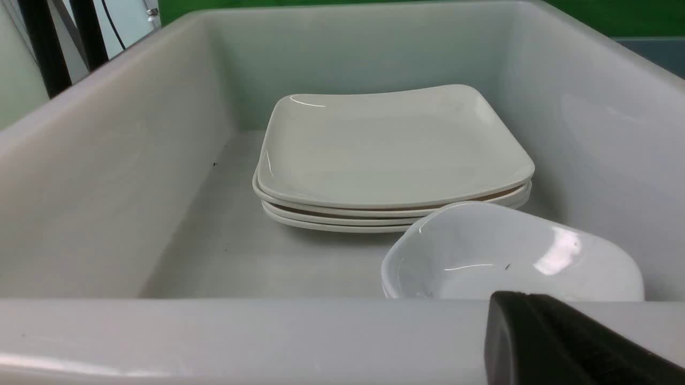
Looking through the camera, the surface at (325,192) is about 0.385 metres away.
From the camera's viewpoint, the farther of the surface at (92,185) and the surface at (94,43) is the surface at (94,43).
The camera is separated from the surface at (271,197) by 0.378 metres.
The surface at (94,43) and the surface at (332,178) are 0.733 metres apart.
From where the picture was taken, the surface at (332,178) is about 0.407 metres away.
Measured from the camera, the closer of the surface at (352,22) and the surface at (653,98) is the surface at (653,98).
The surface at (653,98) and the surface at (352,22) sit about 0.341 metres from each other.
